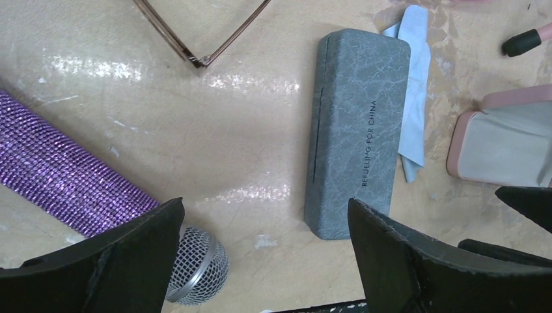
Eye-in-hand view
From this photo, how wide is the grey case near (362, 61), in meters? 0.070 meters.
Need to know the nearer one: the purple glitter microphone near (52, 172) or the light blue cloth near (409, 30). The purple glitter microphone.
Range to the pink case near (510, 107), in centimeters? 24.7 centimeters.
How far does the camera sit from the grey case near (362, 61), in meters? 0.202 meters.
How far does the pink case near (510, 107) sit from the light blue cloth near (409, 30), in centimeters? 11.4 centimeters.
